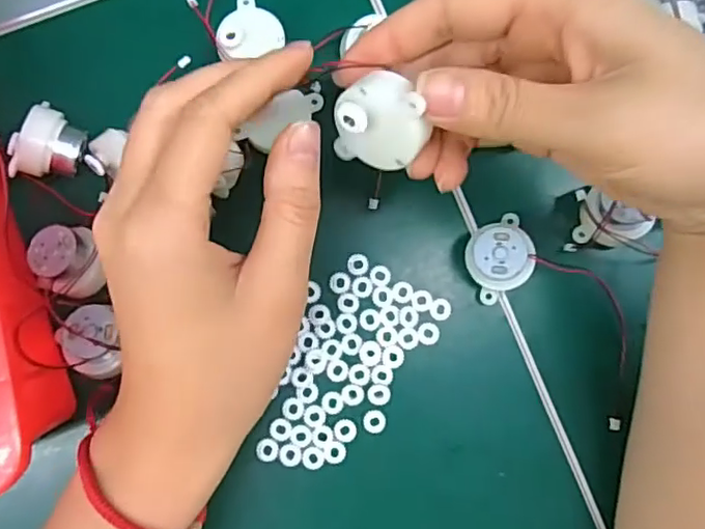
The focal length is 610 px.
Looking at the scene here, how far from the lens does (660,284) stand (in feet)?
0.808

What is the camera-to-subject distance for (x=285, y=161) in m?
0.201

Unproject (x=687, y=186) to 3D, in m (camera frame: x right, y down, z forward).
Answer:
(0.102, -0.024, 0.189)

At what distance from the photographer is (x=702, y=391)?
0.781ft

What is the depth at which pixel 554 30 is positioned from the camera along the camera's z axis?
0.618 feet

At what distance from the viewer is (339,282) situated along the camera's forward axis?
30.1cm

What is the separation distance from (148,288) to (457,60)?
0.442ft

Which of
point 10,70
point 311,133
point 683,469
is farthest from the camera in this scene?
point 10,70

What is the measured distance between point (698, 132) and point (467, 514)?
20.4 cm

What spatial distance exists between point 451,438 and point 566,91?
18.4 cm

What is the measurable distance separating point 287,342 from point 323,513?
12.2 centimetres

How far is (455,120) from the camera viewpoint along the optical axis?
0.627 feet

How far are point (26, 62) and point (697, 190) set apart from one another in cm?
29.8

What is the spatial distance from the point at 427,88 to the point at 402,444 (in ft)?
0.591

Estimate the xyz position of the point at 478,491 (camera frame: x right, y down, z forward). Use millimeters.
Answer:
(59, 107, 303)

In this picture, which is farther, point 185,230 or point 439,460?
point 439,460

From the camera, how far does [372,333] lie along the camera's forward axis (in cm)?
30.1

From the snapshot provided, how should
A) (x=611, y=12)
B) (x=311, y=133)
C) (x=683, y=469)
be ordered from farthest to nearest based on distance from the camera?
(x=683, y=469), (x=311, y=133), (x=611, y=12)

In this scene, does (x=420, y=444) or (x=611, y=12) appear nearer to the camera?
(x=611, y=12)

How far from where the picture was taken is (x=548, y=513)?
0.997 feet

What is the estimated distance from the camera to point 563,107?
0.590ft

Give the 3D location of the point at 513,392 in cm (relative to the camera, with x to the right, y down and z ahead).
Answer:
(7.8, 6.2, 30.9)
